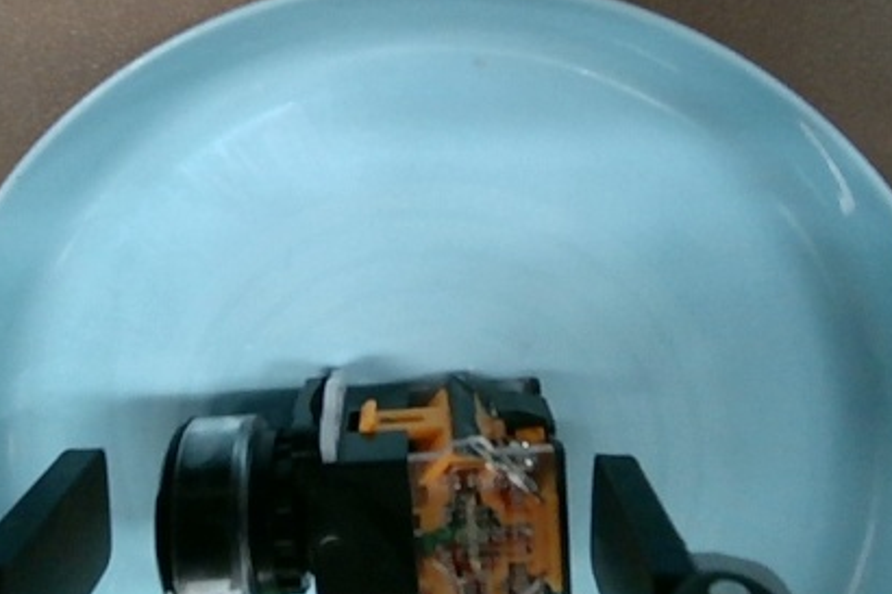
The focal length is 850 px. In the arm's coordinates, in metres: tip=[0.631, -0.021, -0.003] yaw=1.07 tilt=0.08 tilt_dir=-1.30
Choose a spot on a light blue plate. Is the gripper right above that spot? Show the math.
Light blue plate: at (460, 175)
Where the gripper would land: (350, 502)
Error right in the image ≈ 0.021 m
Error up in the image ≈ 0.065 m
Image right, in the arm's axes = (cos(yaw), sin(yaw)) = (cos(1.07), sin(1.07)) = (0.480, 0.877)
Image up, in the arm's axes = (-sin(yaw), cos(yaw)) = (-0.877, 0.480)
Move = error right · image right + error up · image up = 0.021 · (0.480, 0.877) + 0.065 · (-0.877, 0.480) = (-0.047, 0.050) m
Goal = tip + move = (0.631, -0.021) + (-0.047, 0.050) = (0.584, 0.029) m
Distance to move = √((-0.047)² + 0.050²) = 0.069 m
Lined up (within 0.02 m)? 0.069 ≥ 0.02, so no
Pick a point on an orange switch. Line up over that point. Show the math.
Orange switch: at (397, 525)
Where the gripper would land: (350, 502)
Error right in the image ≈ 0.011 m
Error up in the image ≈ 0.012 m (measured in the arm's xy plane; from this camera angle, the point appears below the landing spot)
Image right, in the arm's axes = (cos(yaw), sin(yaw)) = (cos(1.07), sin(1.07)) = (0.480, 0.877)
Image up, in the arm's axes = (-sin(yaw), cos(yaw)) = (-0.877, 0.480)
Move = error right · image right + error up · image up = 0.011 · (0.480, 0.877) + 0.012 · (-0.877, 0.480) = (-0.005, 0.015) m
Goal = tip + move = (0.631, -0.021) + (-0.005, 0.015) = (0.626, -0.006) m
Distance to move = √((-0.005)² + 0.015²) = 0.016 m
Lined up before moving (within 0.02 m)? 0.016 < 0.02, so yes
